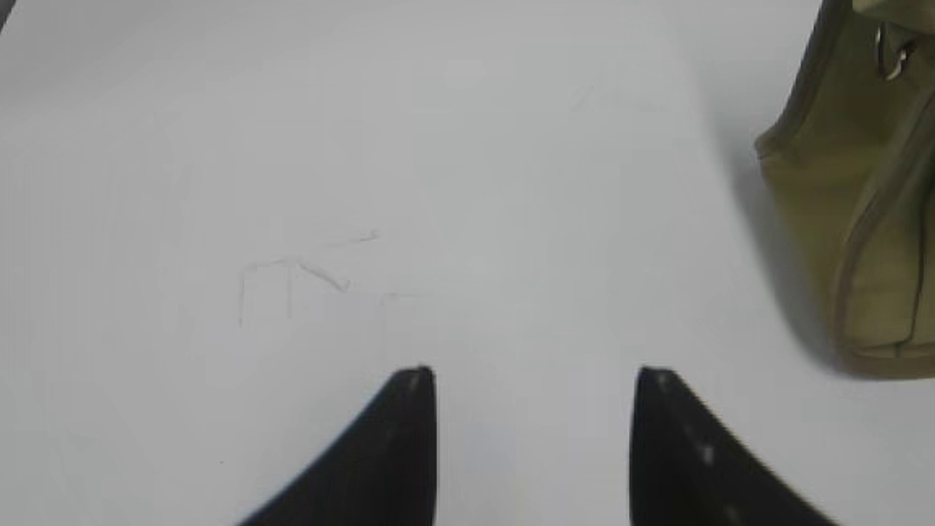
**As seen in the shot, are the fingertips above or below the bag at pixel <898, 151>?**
below

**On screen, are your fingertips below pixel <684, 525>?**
no

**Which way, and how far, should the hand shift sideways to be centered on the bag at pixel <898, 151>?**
right by 12.9 cm

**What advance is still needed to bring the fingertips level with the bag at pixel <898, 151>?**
17.0 cm

